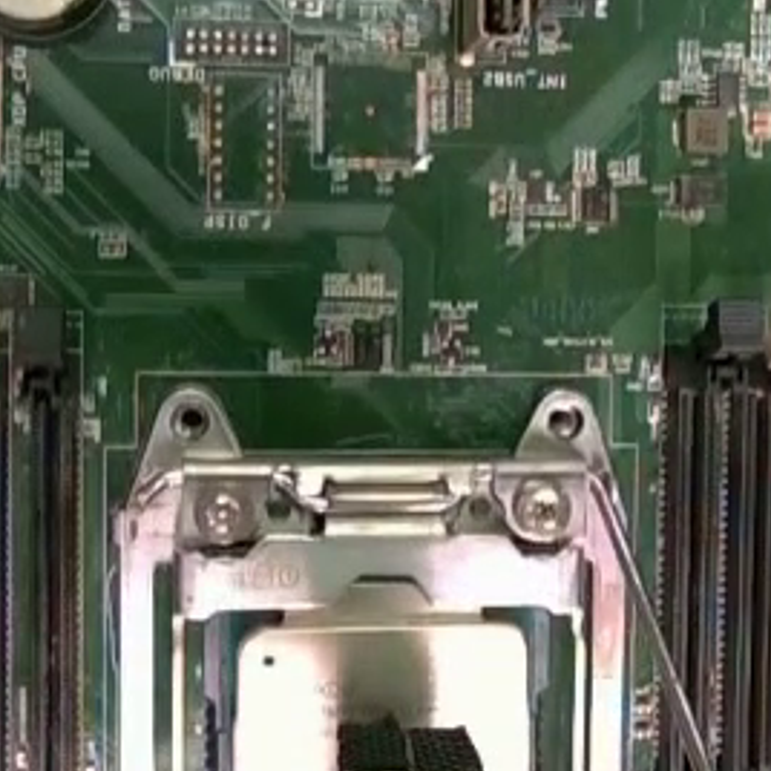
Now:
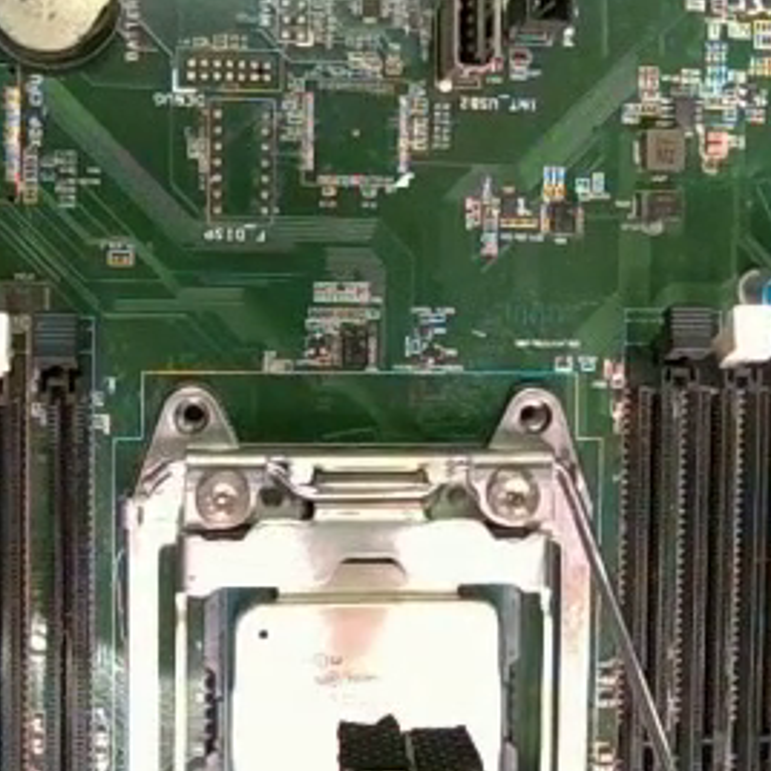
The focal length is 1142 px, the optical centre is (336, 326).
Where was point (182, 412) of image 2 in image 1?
[180, 417]
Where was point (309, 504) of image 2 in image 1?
[319, 518]
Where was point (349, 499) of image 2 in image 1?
[363, 512]
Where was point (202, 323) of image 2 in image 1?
[201, 320]
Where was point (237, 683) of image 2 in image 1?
[239, 714]
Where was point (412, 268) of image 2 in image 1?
[431, 260]
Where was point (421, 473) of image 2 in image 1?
[442, 483]
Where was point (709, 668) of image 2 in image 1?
[754, 696]
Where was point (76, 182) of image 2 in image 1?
[63, 165]
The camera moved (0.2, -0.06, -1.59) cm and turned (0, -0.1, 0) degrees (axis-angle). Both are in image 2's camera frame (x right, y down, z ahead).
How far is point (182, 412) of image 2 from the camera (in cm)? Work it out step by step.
Same point in image 1: (180, 417)
Lens distortion: small
With the camera's turn undone = (180, 417) rotated by (0, 0.1, 0) degrees = (182, 417)
Disparity in y = 417 - 412 = 5 px, too small to triangulate
Estimated depth ≈ 18.2 cm
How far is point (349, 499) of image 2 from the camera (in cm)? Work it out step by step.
Same point in image 1: (363, 512)
Lens distortion: small
With the camera's turn undone = (363, 512) rotated by (0, 0.1, 0) degrees = (365, 512)
Disparity in x = 365 - 349 = 16 px
Pixels from centre = 365 - 336 = 29 px
Depth = (focal length × move right - pixels from centre × move ahead) / disparity = (1142 × 0.2 - 29 × (-1.59)) / 16 = (228.4 - (-46.11)) / 16 = 274.51 / 16 = 17.2 cm
